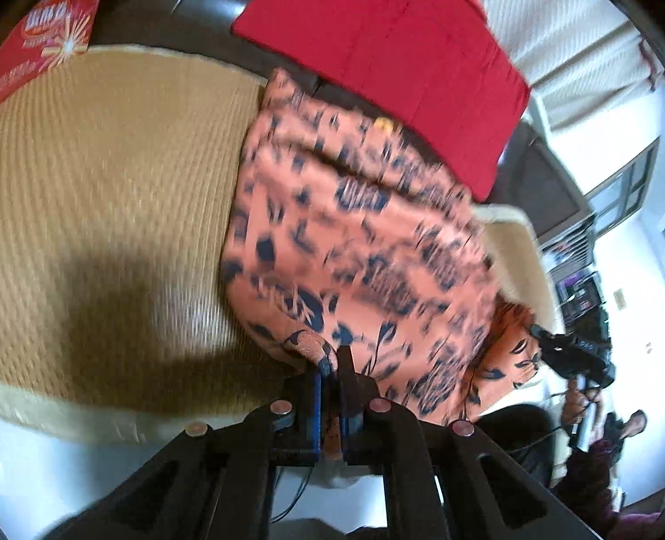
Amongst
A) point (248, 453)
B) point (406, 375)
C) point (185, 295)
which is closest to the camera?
point (248, 453)

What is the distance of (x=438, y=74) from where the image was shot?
0.493 metres

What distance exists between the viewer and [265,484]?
49 millimetres

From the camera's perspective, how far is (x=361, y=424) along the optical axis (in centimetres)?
7.8

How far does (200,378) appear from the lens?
13.4cm

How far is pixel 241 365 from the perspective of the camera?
0.154 m

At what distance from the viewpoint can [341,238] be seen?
253 millimetres

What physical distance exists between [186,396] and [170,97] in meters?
0.285

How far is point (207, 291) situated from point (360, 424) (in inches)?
5.00

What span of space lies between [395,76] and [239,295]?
57.2 centimetres

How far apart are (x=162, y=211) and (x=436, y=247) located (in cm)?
30.6

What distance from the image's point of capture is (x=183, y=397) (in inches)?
4.83

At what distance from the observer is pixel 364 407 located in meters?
0.083

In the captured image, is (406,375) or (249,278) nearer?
(249,278)

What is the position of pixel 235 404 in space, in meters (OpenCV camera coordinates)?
(-0.059, 0.081, 0.142)

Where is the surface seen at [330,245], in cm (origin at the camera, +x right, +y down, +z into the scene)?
(-0.2, -2.2, 24.1)

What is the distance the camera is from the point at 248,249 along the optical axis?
0.621 feet

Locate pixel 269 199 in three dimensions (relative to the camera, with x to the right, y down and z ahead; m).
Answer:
(-0.053, -0.060, 0.219)

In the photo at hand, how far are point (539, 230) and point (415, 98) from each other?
929 millimetres

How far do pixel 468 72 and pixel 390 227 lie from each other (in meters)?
0.614

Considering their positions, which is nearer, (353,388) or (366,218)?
(353,388)

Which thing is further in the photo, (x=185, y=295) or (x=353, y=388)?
(x=185, y=295)

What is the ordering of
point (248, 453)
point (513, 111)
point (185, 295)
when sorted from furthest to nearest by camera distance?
point (513, 111)
point (185, 295)
point (248, 453)
